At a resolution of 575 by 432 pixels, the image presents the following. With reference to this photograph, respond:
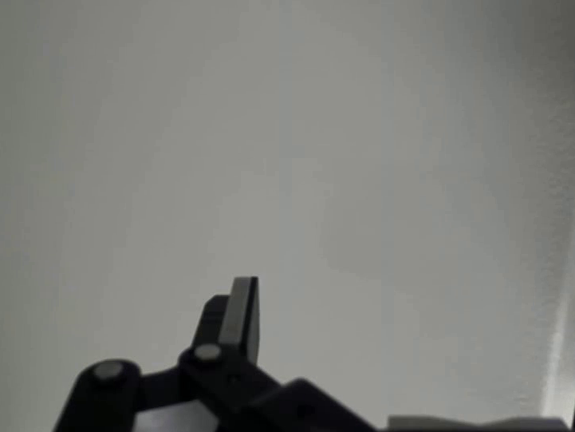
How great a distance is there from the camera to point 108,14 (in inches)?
15.57

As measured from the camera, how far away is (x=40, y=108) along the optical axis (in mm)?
495

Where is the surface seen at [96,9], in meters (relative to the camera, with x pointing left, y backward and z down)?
(0.141, -0.410, -0.152)

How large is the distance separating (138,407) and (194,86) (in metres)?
0.25

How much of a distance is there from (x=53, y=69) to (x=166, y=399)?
0.43m

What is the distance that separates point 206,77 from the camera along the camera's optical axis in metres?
0.31

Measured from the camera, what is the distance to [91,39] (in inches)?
16.37

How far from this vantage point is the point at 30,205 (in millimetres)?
524

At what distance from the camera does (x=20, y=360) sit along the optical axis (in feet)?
1.88

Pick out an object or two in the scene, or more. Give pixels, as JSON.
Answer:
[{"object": "plain grey cabinet door", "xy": [305, 140]}]

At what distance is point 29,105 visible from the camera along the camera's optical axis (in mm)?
514

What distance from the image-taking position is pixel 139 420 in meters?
0.10

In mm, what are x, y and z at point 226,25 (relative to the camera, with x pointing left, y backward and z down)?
(33, -300, -103)
